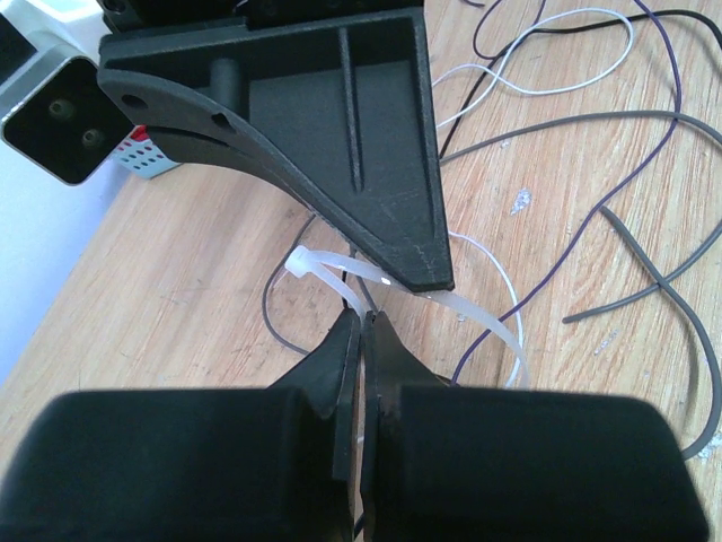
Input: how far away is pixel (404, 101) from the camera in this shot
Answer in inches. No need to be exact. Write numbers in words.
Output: five inches
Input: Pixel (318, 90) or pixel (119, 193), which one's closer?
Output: pixel (318, 90)
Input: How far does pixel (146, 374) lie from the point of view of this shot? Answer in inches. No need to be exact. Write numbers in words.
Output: fourteen inches
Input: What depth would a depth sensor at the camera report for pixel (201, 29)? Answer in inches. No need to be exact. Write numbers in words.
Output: five inches
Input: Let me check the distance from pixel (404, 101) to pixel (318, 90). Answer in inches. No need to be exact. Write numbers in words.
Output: one inch
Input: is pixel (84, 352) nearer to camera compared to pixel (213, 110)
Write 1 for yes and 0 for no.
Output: 0
